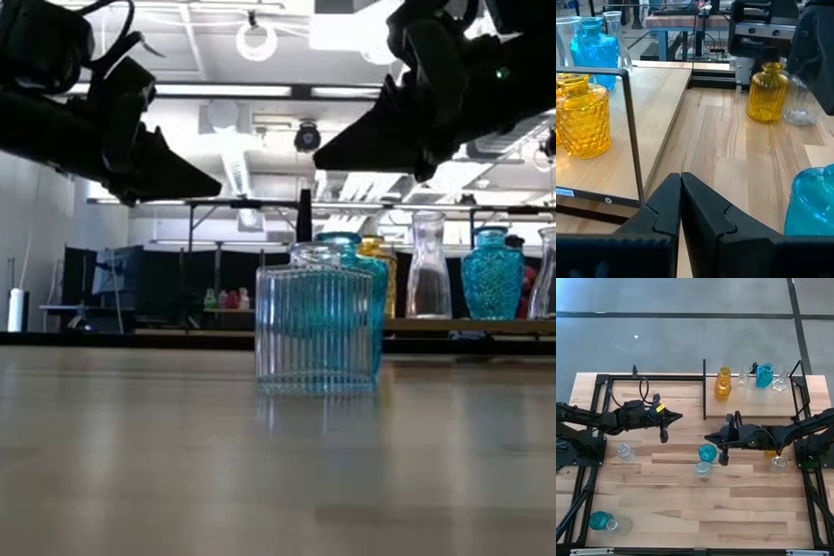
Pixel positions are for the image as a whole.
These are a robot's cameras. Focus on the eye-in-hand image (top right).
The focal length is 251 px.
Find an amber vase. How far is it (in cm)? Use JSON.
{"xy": [767, 92], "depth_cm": 43.0}
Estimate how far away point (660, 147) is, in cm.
33.6
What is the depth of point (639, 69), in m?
0.59
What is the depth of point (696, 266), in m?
0.08
